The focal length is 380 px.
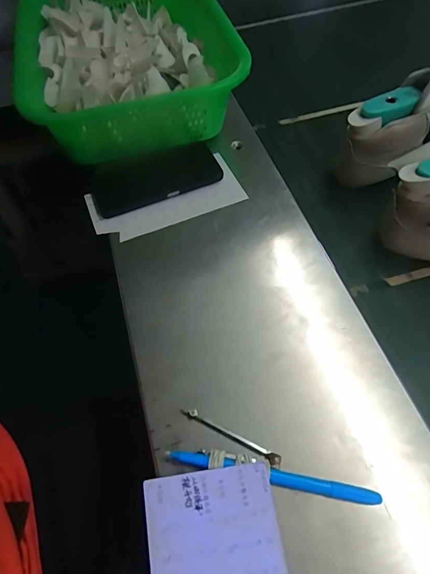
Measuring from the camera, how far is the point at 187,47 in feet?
1.814

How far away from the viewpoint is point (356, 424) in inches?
13.79

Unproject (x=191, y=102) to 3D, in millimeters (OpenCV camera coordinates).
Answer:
(-30, -225, 449)

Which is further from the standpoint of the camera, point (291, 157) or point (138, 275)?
point (291, 157)

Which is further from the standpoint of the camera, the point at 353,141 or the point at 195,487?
the point at 353,141

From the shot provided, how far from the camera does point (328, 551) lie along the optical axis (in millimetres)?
305

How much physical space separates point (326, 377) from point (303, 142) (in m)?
0.416

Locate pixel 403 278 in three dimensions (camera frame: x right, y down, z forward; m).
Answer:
(0.216, -0.011, 0.454)

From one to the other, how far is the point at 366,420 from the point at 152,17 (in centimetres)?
74.7

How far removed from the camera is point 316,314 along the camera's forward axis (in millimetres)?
403

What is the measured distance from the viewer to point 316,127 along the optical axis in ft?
2.016

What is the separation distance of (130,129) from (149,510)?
0.415 metres

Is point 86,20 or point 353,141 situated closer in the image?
point 353,141

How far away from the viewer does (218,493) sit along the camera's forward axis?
0.312m

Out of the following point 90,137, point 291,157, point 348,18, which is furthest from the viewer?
point 348,18

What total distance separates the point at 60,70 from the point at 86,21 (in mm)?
134

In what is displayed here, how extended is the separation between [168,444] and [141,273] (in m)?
0.178

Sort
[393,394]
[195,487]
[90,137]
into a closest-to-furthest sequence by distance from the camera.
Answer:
[195,487] < [393,394] < [90,137]

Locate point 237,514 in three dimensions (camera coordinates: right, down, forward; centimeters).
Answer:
(1.6, 17.4, 30.7)

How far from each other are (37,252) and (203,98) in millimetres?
935

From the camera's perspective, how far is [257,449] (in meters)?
0.335

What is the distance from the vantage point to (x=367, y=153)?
48.0cm

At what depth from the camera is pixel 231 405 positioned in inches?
14.10
